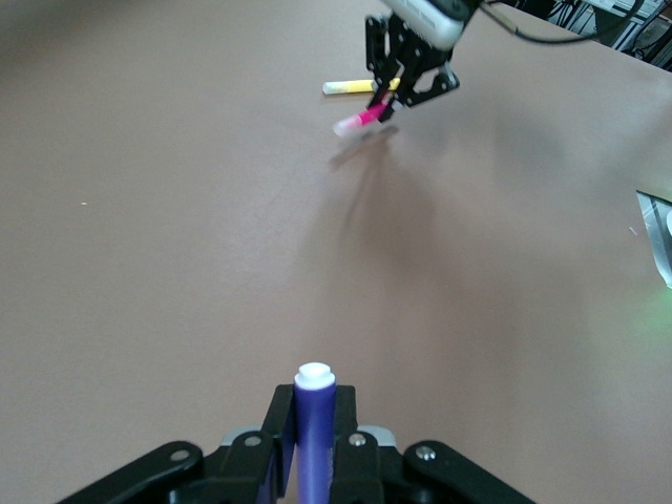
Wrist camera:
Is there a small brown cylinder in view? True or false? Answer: false
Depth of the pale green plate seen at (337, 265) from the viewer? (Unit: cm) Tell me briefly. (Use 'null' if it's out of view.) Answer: null
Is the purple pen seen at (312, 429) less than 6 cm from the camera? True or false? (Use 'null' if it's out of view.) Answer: false
